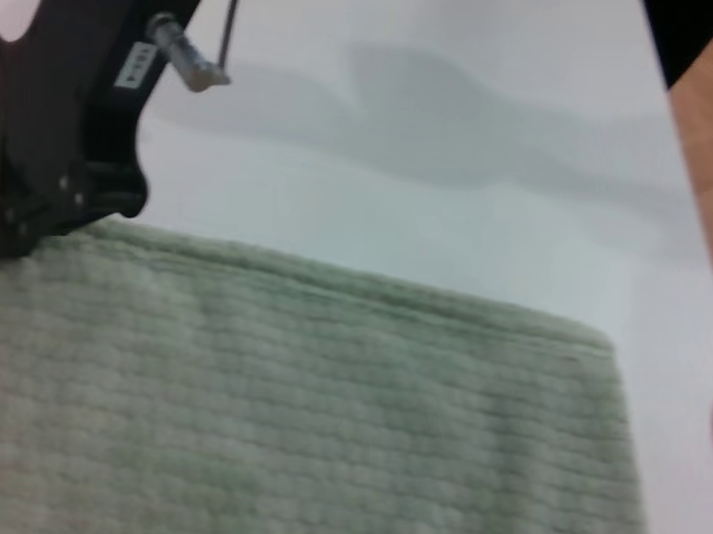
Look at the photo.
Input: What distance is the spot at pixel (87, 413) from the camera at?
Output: 28.7 centimeters.
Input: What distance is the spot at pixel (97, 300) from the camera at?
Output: 31.7 centimeters.
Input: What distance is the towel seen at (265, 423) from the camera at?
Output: 30.4 centimeters.
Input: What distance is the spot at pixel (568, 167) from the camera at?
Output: 47.8 centimeters.
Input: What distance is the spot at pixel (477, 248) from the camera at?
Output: 41.0 centimeters.
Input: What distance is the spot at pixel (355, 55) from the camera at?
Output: 49.0 centimeters.
